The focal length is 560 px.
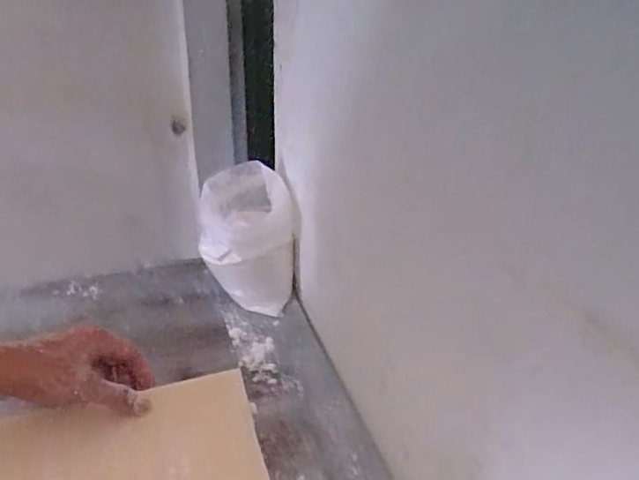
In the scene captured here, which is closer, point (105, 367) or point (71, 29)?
point (105, 367)

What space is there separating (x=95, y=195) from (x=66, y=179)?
0.301 feet

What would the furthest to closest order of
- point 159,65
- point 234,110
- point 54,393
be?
point 159,65
point 234,110
point 54,393

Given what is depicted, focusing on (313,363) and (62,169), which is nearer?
(313,363)

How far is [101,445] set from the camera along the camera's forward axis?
47.6cm

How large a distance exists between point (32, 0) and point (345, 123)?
0.858 m

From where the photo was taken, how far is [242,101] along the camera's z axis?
0.956 metres

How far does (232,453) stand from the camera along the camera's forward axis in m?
0.468

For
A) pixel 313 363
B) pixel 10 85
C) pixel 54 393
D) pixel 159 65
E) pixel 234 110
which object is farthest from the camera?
pixel 10 85

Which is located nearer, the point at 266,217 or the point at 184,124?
the point at 266,217

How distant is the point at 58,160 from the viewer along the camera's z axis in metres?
1.545

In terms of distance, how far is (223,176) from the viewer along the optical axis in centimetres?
67.6

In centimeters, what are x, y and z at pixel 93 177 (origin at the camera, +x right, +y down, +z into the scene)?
(-62.4, -17.2, 154.4)

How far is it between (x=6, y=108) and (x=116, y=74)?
0.356 m

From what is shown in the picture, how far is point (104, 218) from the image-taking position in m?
1.612

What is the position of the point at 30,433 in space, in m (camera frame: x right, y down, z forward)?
(-0.248, 0.166, 0.479)

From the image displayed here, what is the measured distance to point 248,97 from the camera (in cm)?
93.0

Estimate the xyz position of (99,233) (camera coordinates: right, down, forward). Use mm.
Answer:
(-648, -19, 1644)

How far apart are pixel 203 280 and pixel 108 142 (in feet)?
2.960

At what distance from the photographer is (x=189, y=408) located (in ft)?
1.674

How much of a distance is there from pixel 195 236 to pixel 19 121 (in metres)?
0.537

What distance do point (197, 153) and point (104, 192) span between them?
1.203 ft

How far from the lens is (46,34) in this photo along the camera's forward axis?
1.235 m
